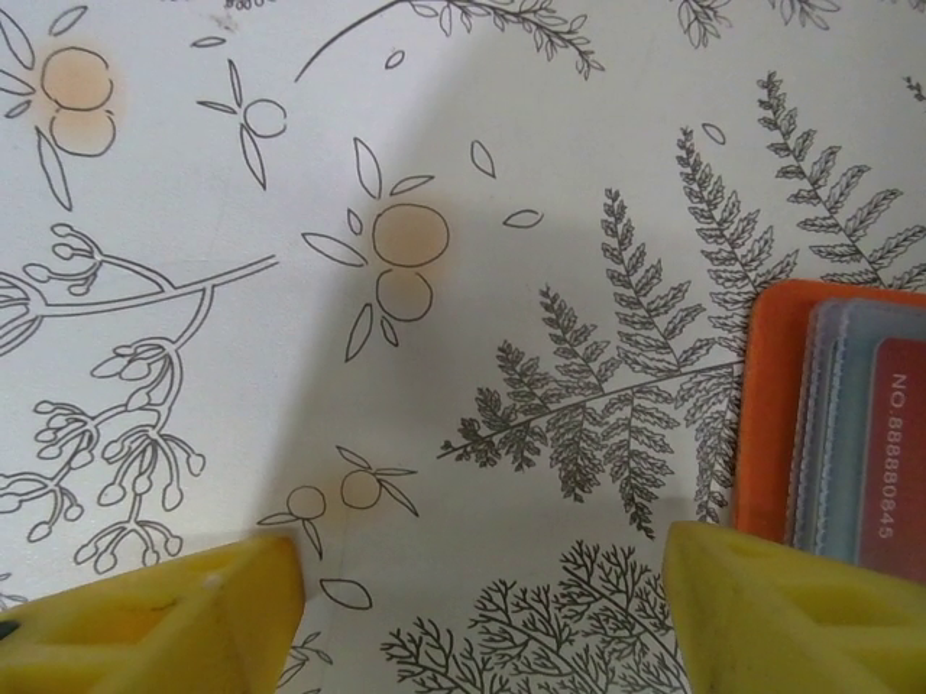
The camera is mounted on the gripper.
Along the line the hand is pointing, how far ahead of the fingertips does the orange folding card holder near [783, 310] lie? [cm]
2.5

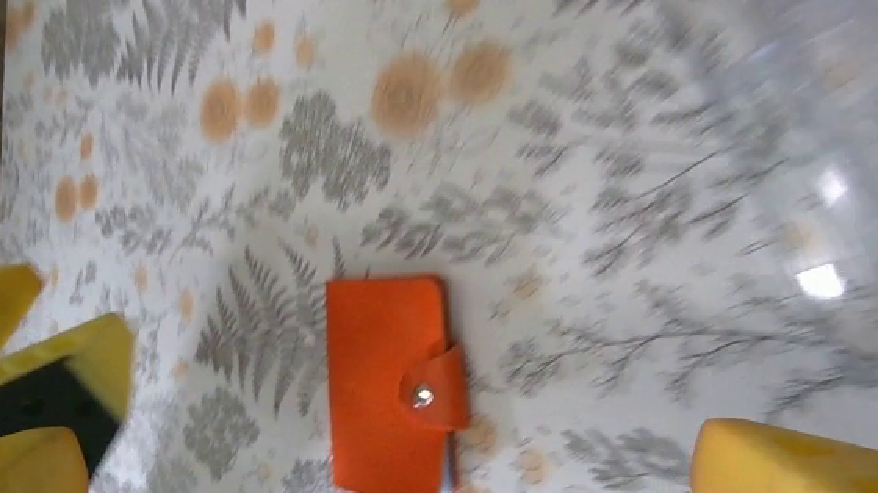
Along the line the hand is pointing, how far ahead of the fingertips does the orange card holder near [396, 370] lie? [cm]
15.7

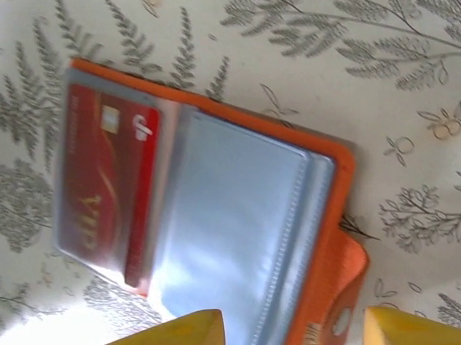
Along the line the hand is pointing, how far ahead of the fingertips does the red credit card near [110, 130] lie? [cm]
9.5

